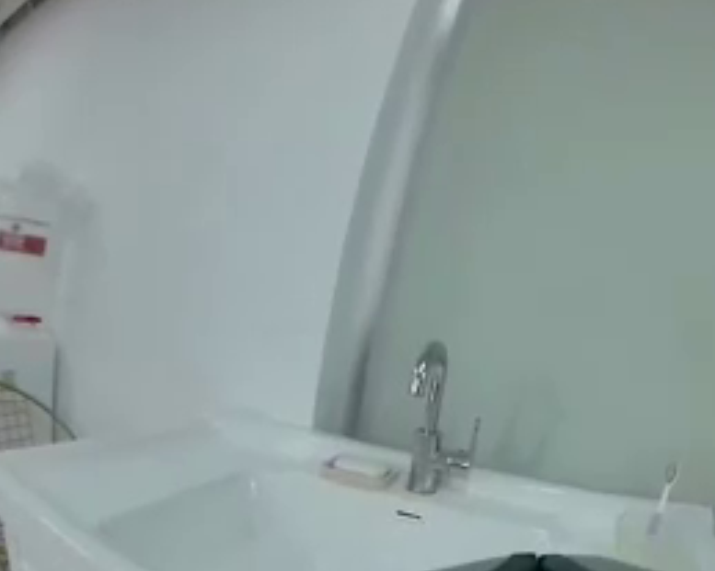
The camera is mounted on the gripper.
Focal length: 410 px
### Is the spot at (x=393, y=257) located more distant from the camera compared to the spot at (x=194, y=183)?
No

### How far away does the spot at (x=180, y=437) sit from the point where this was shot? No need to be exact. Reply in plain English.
It's 84 centimetres away.

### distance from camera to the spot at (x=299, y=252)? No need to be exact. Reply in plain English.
Approximately 92 centimetres.

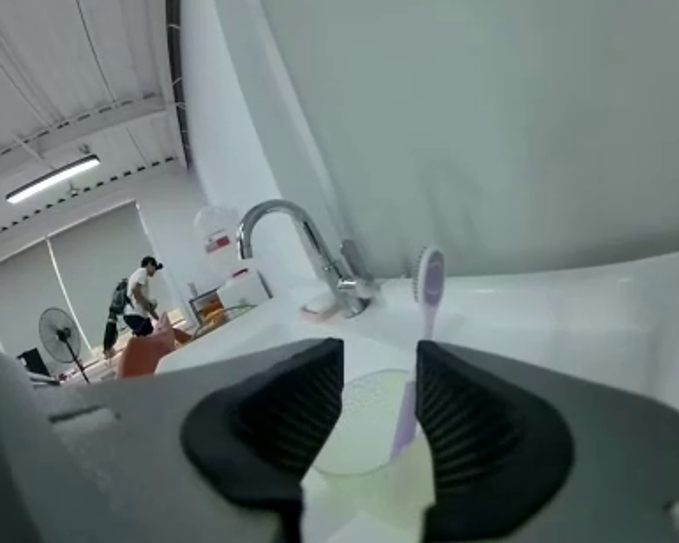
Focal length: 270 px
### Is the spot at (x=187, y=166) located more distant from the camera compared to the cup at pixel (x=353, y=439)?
Yes

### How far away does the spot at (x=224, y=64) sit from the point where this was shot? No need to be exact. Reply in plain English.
It's 71 centimetres away.

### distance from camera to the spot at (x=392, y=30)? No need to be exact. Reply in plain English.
Approximately 35 centimetres.

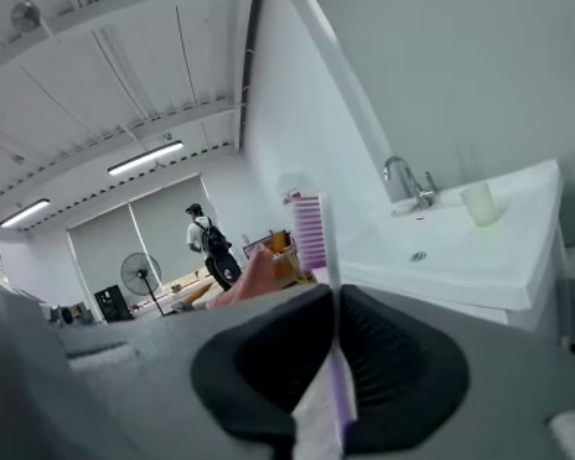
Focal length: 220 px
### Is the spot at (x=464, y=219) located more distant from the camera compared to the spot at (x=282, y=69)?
No

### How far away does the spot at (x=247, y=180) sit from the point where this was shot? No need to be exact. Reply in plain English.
It's 482 centimetres away.

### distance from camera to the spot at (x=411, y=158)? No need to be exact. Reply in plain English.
Approximately 96 centimetres.

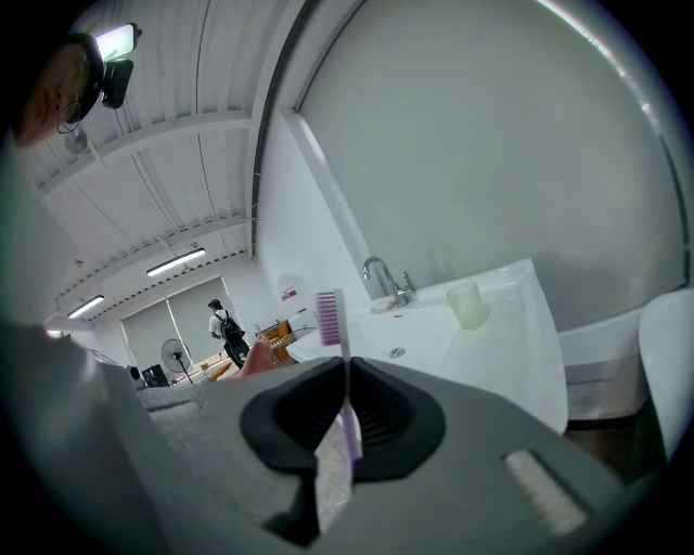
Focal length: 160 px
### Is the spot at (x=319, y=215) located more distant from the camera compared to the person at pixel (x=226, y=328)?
No

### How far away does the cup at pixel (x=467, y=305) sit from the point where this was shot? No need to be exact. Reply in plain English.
It's 33 centimetres away.

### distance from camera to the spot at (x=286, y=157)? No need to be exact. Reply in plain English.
Approximately 114 centimetres.

